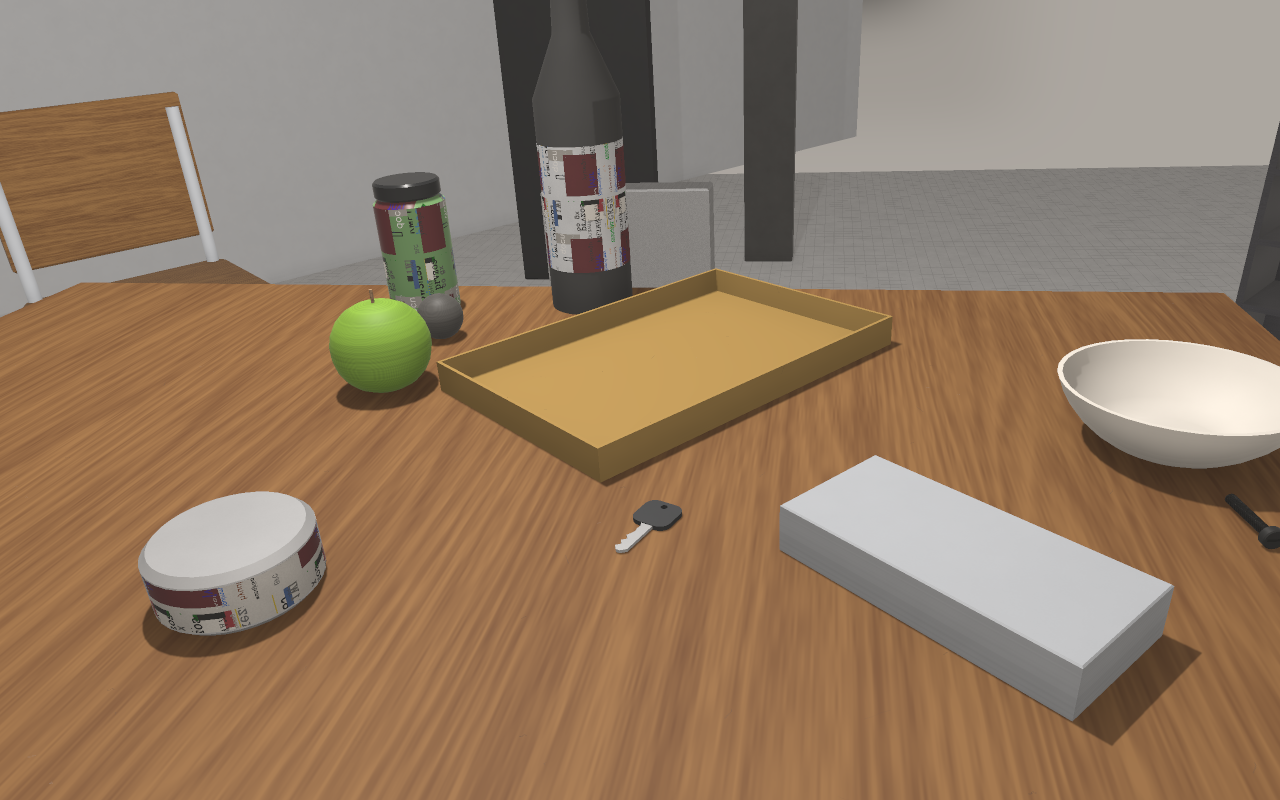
What depth would a depth sensor at the camera report for the key at (649,521)? Answer: 50.2 cm
Now determine: pixel (1157,427) or the tray at (659,366), which is farther from the camera? Answer: The tray at (659,366)
The ball at (441,315) farther than the box at (979,581) by? Answer: 36.2 cm
How much farther than pixel (941,622) is pixel (753,263) from the camera? Answer: 304.1 cm
